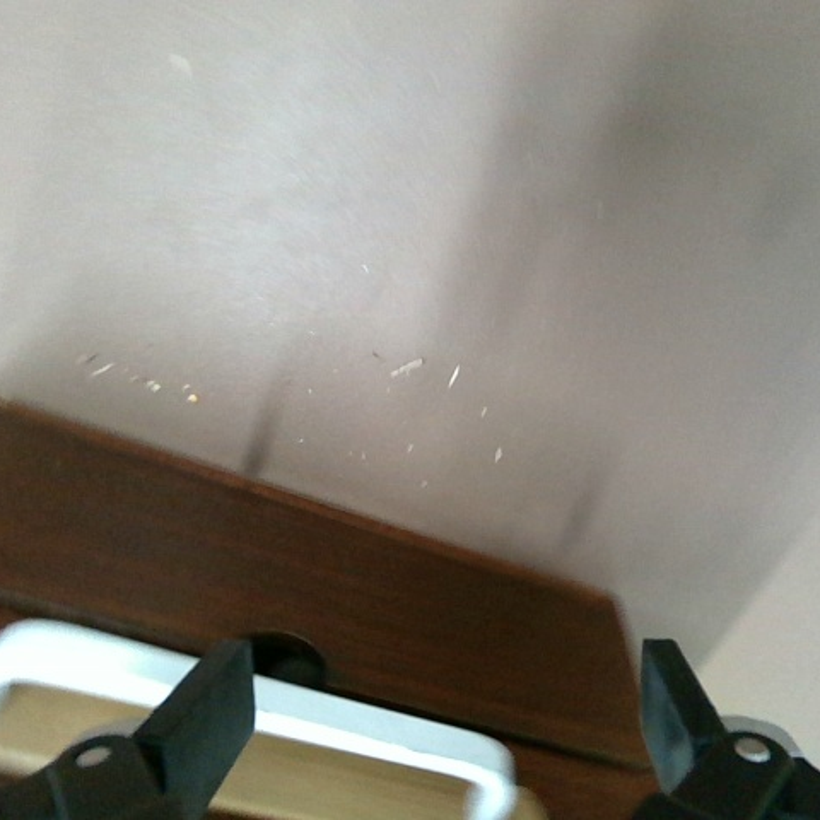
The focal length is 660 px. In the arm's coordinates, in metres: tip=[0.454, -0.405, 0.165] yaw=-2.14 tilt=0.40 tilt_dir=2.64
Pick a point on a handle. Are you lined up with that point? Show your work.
Handle: pixel (43, 653)
Where the gripper would land: (451, 378)
Gap right in the image ≈ -0.113 m
Gap up in the image ≈ -0.009 m
Image right, in the arm's axes = (cos(yaw), sin(yaw)) = (cos(-2.14), sin(-2.14)) = (-0.539, -0.842)
Image up, in the arm's axes = (-sin(yaw), cos(yaw)) = (0.842, -0.539)
Move = gap right × image right + gap up × image up = -0.113 × (-0.539, -0.842) + (-0.009) × (0.842, -0.539) = (0.053, 0.100) m
Target = tip + move = (0.454, -0.405) + (0.053, 0.100) = (0.507, -0.305) m
Length of the move = √(0.053² + 0.100²) = 0.113 m
Lined up (within 0.02 m)? 0.113 ≥ 0.02, so no
